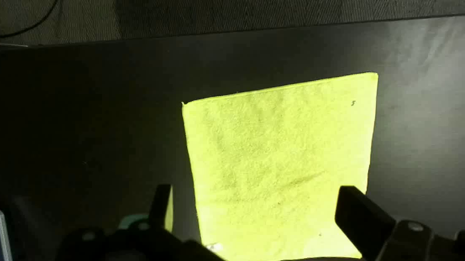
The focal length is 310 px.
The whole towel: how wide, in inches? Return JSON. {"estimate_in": 12.6}
